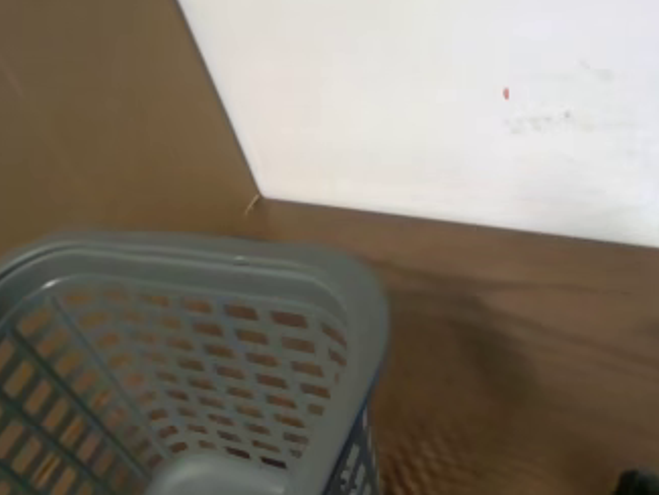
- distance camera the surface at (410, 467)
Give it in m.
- 0.566 m.
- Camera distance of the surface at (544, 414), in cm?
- Maybe 56.9 cm.
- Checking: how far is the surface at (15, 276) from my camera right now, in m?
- The camera is 0.441 m from the surface at (15, 276).
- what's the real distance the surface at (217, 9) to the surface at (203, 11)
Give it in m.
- Straight line: 0.021 m.
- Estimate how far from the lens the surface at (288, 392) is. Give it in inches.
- Depth: 17.6 in.
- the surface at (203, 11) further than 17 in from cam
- yep
